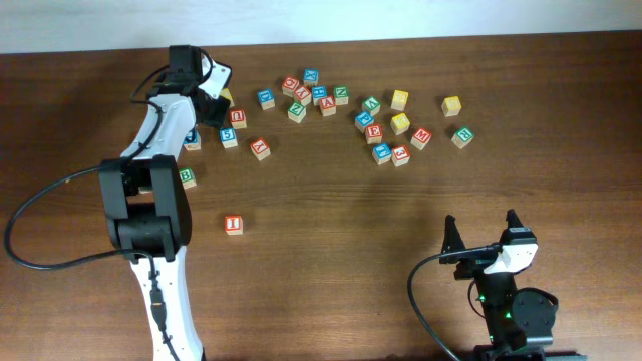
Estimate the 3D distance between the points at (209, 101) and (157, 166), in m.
0.335
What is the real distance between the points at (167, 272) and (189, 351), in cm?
13.6
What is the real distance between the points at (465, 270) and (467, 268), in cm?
0.8
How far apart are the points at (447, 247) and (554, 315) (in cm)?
19.7
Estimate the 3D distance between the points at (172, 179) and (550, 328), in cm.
51.9
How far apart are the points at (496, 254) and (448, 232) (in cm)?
8.4
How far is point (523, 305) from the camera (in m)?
0.604
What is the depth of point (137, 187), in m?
0.617
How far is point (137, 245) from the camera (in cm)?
59.9
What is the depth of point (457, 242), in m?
0.713
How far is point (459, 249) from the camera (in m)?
0.703
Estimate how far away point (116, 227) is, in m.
0.588
